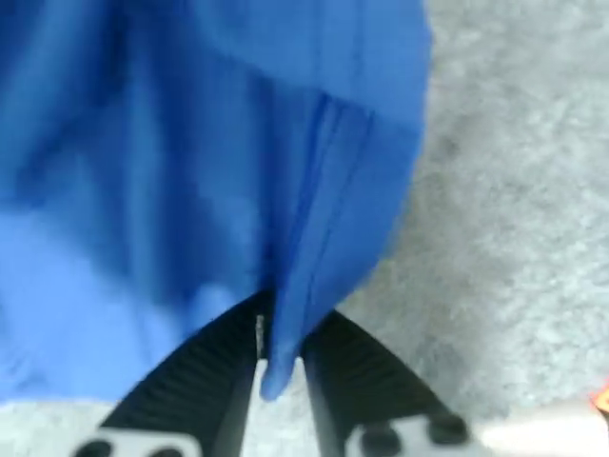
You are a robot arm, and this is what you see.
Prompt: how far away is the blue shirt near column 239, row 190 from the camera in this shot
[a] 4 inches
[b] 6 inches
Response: a

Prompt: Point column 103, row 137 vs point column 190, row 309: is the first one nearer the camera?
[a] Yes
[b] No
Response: a

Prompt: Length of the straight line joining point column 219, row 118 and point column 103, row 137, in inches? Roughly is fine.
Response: 1 inch

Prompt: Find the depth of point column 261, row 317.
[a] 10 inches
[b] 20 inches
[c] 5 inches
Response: c

